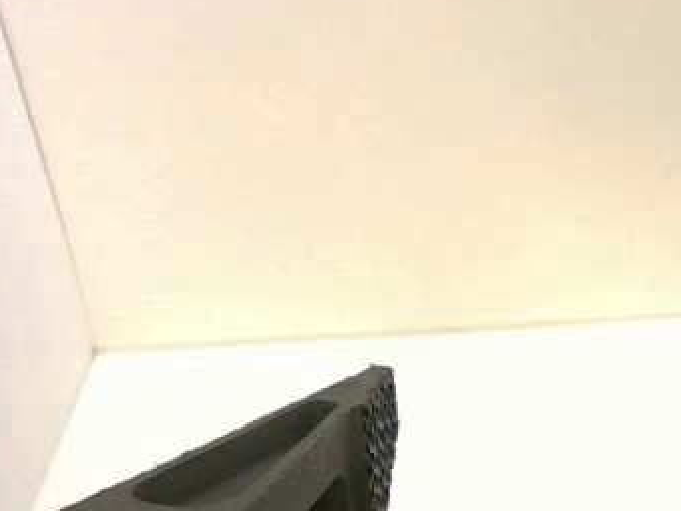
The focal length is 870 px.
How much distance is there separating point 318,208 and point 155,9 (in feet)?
0.591

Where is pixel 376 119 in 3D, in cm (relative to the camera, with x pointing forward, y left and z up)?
(64.6, -2.9, 9.9)

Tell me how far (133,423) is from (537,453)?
302 mm

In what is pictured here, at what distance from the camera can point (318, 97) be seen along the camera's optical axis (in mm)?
640

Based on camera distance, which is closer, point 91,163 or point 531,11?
point 531,11

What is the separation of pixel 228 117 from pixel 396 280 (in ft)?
0.607

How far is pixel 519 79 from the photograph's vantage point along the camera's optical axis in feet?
2.034

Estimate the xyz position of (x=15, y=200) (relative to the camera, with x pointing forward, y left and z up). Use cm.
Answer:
(63.7, 20.8, 3.7)

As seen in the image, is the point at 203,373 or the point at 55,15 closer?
the point at 55,15

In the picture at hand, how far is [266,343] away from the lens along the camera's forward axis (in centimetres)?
76.0

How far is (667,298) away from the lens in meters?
0.718

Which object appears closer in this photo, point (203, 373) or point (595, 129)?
point (595, 129)

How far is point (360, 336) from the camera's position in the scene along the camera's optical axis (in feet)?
2.468

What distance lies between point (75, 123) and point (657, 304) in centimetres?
47.7

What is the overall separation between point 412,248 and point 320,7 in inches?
8.02

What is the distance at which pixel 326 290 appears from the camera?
2.403ft

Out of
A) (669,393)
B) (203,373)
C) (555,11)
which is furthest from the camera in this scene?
(203,373)

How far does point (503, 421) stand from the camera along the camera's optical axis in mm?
651

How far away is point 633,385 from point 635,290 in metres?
0.091

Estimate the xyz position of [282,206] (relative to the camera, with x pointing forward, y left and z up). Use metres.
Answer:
(0.691, 0.040, 0.038)

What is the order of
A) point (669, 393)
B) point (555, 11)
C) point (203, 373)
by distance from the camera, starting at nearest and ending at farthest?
point (555, 11) → point (669, 393) → point (203, 373)

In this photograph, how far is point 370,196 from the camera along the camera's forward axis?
0.681 meters

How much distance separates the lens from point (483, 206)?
679 millimetres
